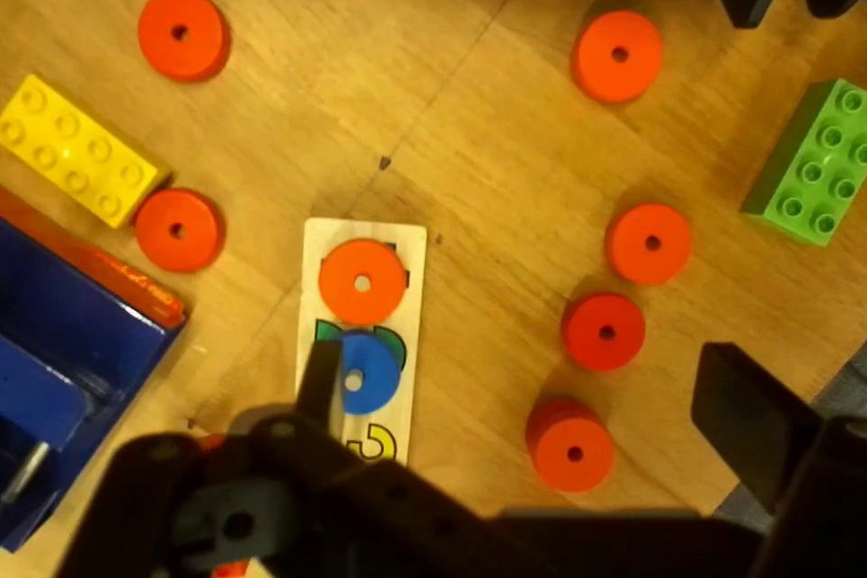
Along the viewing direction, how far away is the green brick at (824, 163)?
Estimated at 10.8 inches.
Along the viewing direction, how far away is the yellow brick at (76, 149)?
Estimated at 10.6 inches.
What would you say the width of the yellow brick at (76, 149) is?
The yellow brick at (76, 149): about 1.2 inches.
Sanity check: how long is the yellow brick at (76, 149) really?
I make the yellow brick at (76, 149) about 2.6 inches.
